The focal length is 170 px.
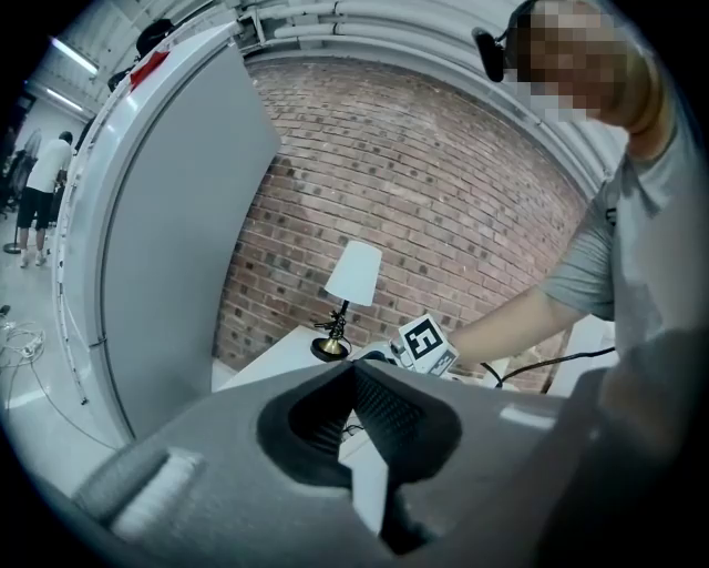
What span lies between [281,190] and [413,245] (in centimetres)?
65.1

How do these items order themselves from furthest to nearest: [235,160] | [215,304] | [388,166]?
[388,166]
[215,304]
[235,160]

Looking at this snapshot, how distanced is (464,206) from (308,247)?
2.489 ft

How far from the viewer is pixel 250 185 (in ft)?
1.876

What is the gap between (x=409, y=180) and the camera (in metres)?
0.680

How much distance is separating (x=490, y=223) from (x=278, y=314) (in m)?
1.115

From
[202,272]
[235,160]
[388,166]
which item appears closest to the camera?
[235,160]

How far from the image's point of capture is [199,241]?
437 millimetres

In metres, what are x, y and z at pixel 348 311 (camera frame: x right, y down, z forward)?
(-0.023, 0.125, 0.704)

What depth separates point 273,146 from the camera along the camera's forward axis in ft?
1.874

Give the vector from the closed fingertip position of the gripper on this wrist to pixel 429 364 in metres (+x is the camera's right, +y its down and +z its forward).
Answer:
(0.103, 0.068, 0.109)

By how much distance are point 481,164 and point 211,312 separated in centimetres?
153.4

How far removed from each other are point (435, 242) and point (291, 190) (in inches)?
27.27

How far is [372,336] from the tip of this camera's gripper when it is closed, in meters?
0.629

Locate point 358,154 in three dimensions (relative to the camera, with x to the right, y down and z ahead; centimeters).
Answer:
(2.1, -60.0, 67.9)

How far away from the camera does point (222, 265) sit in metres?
0.591

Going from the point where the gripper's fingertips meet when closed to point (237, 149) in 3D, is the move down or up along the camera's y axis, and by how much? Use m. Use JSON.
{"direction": "up", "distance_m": 0.507}

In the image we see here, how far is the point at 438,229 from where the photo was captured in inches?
27.03

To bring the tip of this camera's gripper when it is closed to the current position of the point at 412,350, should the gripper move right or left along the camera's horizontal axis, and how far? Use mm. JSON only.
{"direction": "right", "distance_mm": 87}

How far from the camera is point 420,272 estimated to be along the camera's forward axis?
69.4 centimetres

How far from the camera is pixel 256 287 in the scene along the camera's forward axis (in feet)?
2.312

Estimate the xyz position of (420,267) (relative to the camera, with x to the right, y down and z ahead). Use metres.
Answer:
(0.287, -0.060, 0.694)

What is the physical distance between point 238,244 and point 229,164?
377 millimetres

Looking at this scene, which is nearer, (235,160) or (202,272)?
(235,160)

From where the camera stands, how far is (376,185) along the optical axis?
2.242 feet

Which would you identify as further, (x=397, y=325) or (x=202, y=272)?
(x=397, y=325)

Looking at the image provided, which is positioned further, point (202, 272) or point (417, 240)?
point (417, 240)
